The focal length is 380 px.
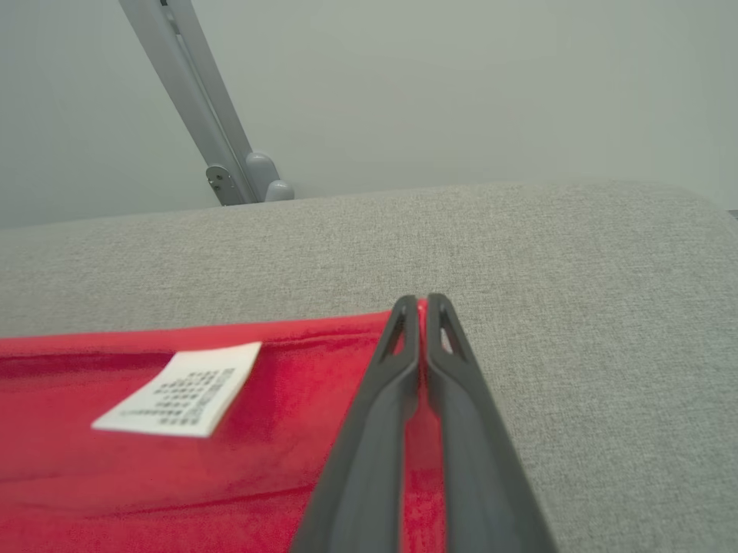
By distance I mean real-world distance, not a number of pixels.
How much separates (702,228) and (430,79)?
0.36m

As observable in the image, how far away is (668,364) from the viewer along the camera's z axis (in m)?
0.17

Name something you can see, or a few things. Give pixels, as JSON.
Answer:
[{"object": "white care label", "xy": [183, 391]}]

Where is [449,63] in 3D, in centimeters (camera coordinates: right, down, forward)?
(10.1, -26.7, 46.2)

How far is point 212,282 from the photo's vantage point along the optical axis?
0.796ft

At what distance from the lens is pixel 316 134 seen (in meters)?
0.55

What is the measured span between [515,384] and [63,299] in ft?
0.89

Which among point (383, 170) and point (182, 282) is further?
point (383, 170)

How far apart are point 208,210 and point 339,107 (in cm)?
28.2

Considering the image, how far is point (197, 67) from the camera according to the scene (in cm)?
49.4

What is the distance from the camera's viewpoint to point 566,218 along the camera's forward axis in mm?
247

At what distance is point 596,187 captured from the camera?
0.28 m

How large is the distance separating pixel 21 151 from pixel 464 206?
661 mm

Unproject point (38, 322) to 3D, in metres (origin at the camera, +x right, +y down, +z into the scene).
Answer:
(-0.195, 0.027, 0.238)

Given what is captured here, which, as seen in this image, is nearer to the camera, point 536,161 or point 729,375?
point 729,375

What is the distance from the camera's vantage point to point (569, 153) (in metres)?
0.54

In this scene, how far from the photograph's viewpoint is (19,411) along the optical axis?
170 mm
